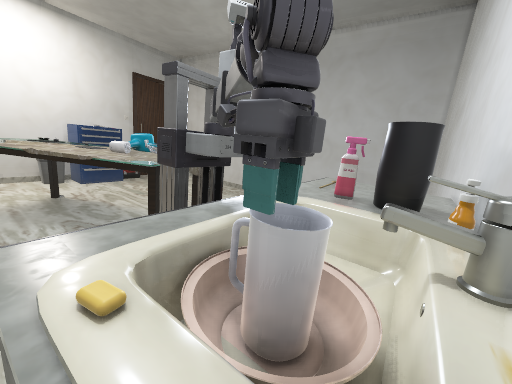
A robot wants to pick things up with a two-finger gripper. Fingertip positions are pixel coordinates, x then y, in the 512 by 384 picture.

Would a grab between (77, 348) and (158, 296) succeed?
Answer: No

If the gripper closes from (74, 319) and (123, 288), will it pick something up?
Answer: Yes

